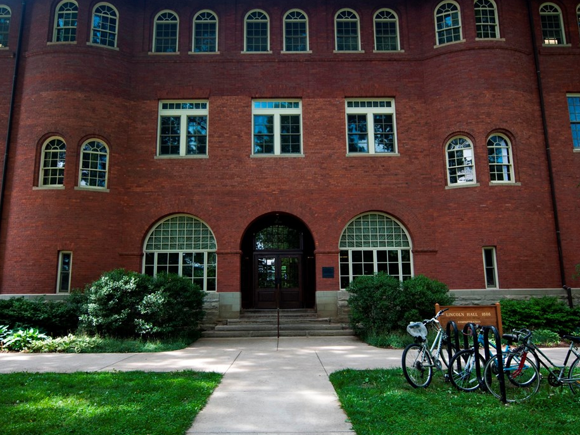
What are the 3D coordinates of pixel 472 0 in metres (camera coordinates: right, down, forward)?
(6.66, -7.89, 16.16)

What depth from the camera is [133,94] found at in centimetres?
1607

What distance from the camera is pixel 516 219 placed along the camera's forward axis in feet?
47.9

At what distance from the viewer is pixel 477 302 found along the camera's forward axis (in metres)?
14.0

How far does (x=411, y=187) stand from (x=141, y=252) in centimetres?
983

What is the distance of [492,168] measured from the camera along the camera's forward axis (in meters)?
15.2

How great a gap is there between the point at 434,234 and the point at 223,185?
25.0 ft

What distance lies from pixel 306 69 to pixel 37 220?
10947 millimetres

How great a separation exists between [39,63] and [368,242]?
13487 mm

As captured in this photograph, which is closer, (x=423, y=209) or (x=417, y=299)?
(x=417, y=299)

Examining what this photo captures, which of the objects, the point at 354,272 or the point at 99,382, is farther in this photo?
the point at 354,272

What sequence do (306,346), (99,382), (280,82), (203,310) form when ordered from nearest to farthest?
(99,382) < (306,346) < (203,310) < (280,82)

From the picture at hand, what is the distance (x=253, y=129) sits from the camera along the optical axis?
16038 mm

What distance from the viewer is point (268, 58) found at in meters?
16.5

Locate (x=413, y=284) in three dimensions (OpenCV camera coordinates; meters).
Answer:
(3.44, 1.89, 12.08)

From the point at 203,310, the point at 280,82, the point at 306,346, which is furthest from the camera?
the point at 280,82

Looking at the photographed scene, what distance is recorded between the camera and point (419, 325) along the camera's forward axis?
20.6 feet

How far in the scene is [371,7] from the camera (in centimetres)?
1700

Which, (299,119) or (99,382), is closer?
(99,382)

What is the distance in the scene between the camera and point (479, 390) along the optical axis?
19.1ft

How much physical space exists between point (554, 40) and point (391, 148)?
7.64 m

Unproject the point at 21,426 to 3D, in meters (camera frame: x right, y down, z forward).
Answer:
(-2.78, 2.16, 4.31)

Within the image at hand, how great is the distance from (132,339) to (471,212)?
11474 mm
